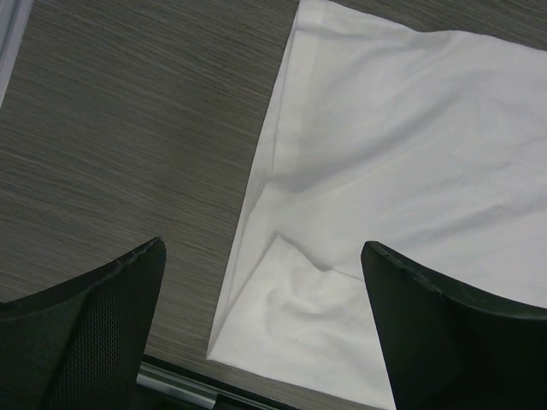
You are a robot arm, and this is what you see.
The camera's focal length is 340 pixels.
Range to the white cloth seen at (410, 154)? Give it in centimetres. 30.5 cm
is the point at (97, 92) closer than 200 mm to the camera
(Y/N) N
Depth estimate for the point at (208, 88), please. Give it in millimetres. 297 mm
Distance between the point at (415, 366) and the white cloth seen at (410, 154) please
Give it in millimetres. 241 mm
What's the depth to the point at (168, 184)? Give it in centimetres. 30.5 cm
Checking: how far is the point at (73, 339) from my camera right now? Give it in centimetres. 7.9 cm
